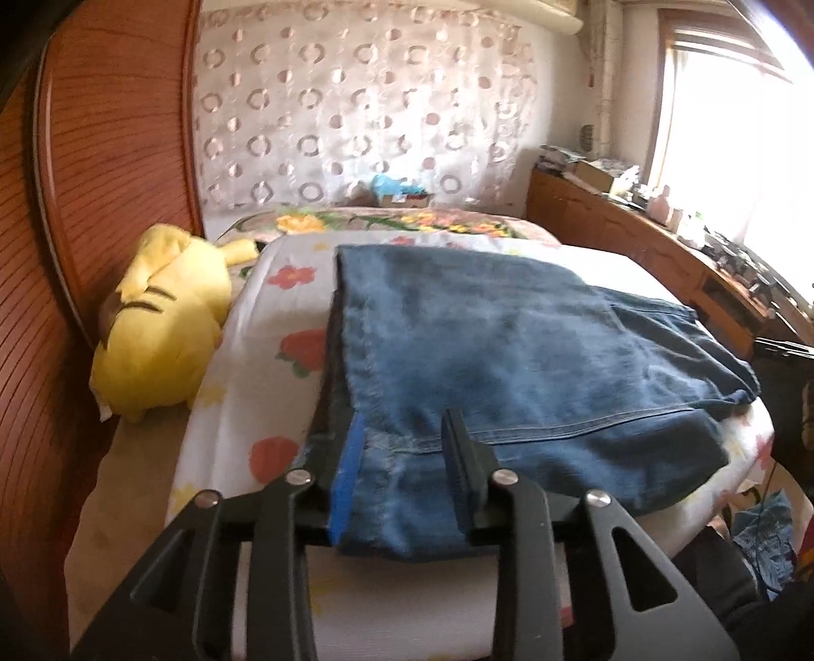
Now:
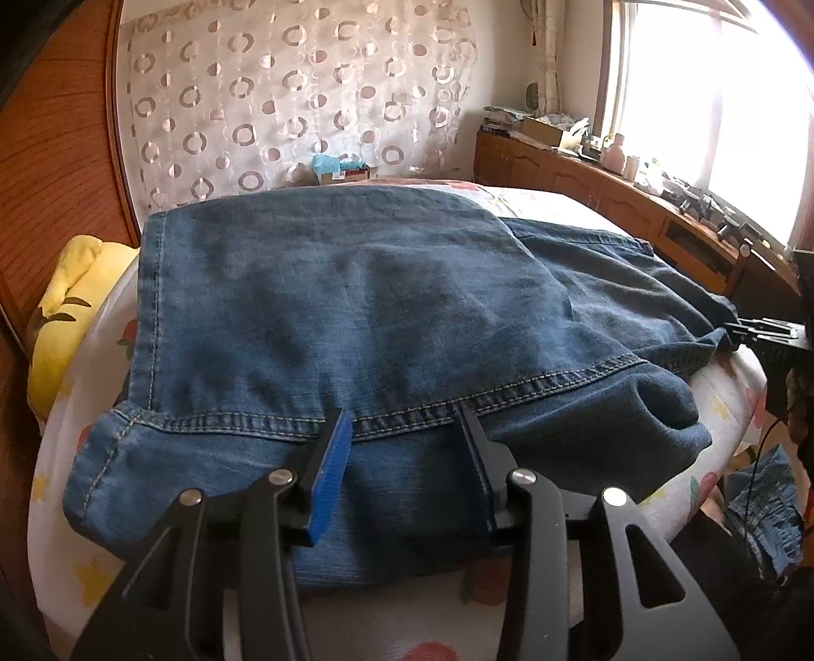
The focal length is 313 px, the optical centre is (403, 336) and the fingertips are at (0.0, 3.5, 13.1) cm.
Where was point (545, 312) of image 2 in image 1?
[636, 374]
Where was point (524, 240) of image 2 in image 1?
[614, 312]
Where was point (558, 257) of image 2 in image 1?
[632, 325]
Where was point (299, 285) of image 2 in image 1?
[485, 337]
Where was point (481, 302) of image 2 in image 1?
[600, 364]
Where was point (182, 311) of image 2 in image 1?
[388, 343]
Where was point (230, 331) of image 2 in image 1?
[435, 367]
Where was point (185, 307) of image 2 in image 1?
[390, 340]
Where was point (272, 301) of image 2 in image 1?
[467, 347]
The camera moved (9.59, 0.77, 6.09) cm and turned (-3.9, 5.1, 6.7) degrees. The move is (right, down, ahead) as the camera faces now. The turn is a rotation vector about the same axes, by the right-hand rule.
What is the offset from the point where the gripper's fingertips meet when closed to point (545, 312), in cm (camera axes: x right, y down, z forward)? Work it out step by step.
Match in image 1: (636, 374)
Lens distortion: too large to triangulate
Depth ~ 16.2 cm
Right of the camera ~ 7.9 cm
Down from the camera ~ -1.3 cm
From the fingertips = (right, down, depth) - fingertips = (7.9, -1.3, 16.2) - (0.0, 3.5, 13.1) = (7.9, -4.8, 3.1) cm
Between the fingers? no
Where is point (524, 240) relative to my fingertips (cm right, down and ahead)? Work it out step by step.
Match in image 1: (614, 312)
Lens distortion: too large to triangulate
Depth ~ 26.8 cm
Right of the camera ~ 11.3 cm
Down from the camera ~ -9.0 cm
From the fingertips = (right, down, depth) - fingertips = (11.3, -9.0, 26.8) - (0.0, 3.5, 13.1) = (11.3, -12.5, 13.7) cm
Between the fingers? no
